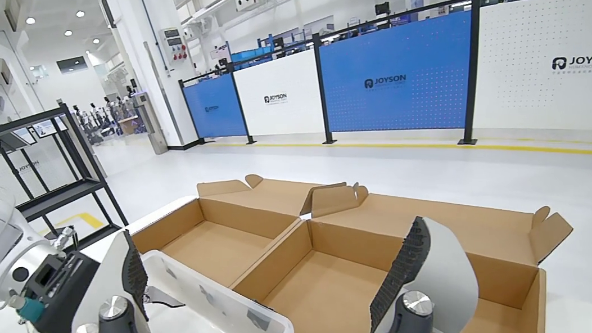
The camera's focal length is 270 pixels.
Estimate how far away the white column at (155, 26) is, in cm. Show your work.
Actual span ≈ 87.2 cm
Endpoints: (119, 38), (179, 19)
Apparent span = √((179 - 119)² + (38 - 19)²) = 63 px
Distance = focal length × actual span / apparent span = 270 × 87.2 / 63 = 373.7 cm
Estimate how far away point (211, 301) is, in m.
0.394
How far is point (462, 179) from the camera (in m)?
1.883
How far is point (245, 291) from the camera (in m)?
0.392
